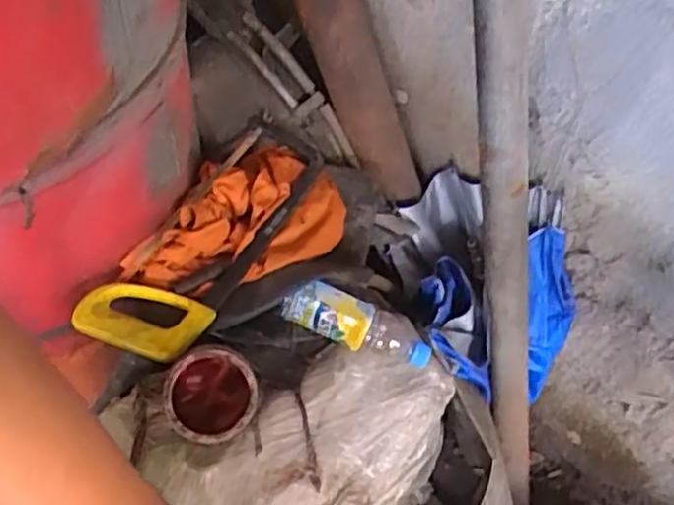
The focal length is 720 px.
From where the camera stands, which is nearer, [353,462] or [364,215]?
[353,462]

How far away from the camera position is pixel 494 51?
828 mm

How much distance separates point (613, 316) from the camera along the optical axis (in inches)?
43.95

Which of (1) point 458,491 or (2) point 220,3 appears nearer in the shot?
(2) point 220,3

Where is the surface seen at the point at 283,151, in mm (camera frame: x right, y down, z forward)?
(-76, -143, 1020)

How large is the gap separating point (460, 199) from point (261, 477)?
53.3 cm

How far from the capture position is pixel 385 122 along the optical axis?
3.477 feet

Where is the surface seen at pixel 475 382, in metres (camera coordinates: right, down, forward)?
(0.191, 0.180, 1.011)

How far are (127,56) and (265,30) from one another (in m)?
0.39

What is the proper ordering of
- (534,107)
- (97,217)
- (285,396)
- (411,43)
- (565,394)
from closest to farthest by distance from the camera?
(97,217)
(285,396)
(534,107)
(411,43)
(565,394)

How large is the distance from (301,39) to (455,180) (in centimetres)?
32.0

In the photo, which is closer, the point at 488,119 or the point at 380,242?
the point at 488,119

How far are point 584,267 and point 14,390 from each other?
985 millimetres

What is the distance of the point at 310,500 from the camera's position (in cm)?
86.9

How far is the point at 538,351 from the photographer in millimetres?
1159

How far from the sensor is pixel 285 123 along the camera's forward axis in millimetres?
1057

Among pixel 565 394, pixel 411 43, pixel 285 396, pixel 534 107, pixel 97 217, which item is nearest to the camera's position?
pixel 97 217

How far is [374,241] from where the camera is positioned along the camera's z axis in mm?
1075

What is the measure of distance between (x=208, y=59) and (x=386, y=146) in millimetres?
295

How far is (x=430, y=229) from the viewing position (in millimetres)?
1155

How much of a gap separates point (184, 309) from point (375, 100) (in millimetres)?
420

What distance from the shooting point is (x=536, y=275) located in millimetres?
1099

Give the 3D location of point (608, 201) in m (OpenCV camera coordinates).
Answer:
(0.368, -0.069, 0.997)
